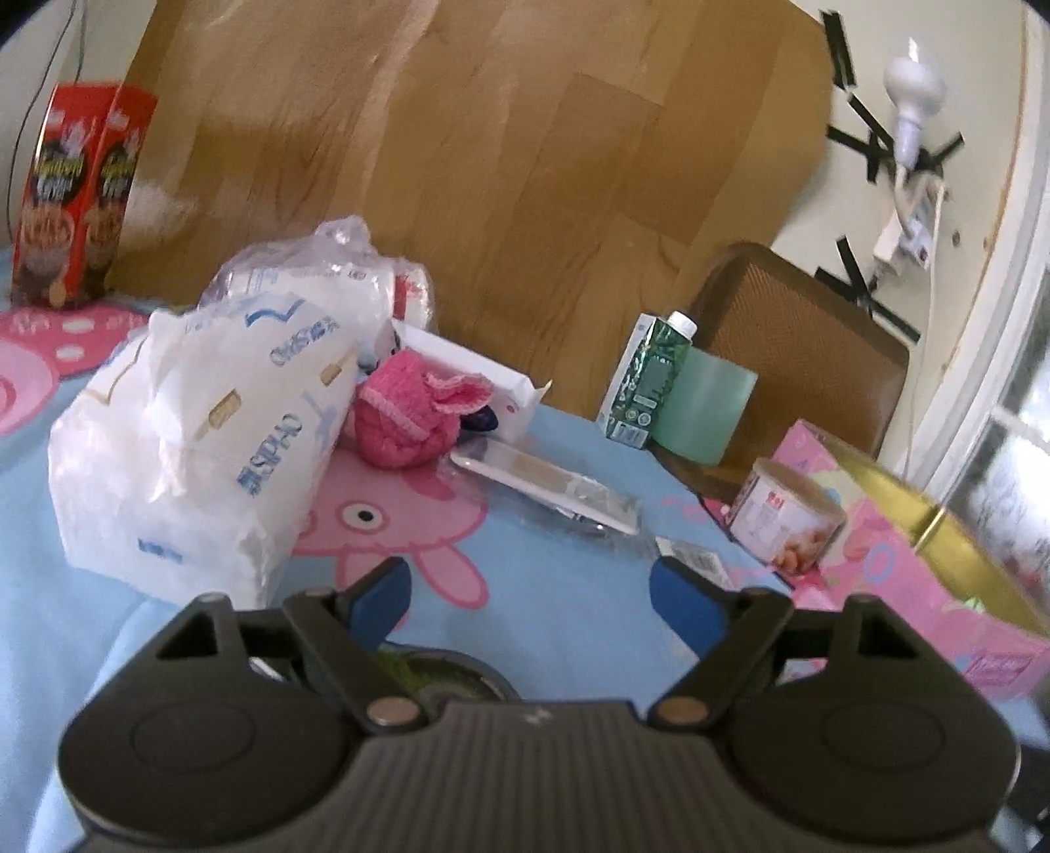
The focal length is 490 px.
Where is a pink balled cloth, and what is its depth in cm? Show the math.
Pixel: (406, 410)
Opposite edges: (368, 462), (440, 374)
Apparent size = √((440 − 368)² + (462 − 374)²) = 114 px
Actual size ≈ 5.9 cm
Depth = focal length × actual size / apparent size = 490 × 5.9 / 114 = 25.4 cm
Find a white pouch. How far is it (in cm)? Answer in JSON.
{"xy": [188, 460], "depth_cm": 11.1}
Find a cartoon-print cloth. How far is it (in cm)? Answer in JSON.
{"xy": [552, 605], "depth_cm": 21.0}
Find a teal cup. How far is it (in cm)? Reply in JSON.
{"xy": [697, 418], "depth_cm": 45.4}
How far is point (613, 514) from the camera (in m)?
0.271
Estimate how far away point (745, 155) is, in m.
0.402
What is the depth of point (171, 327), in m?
0.120
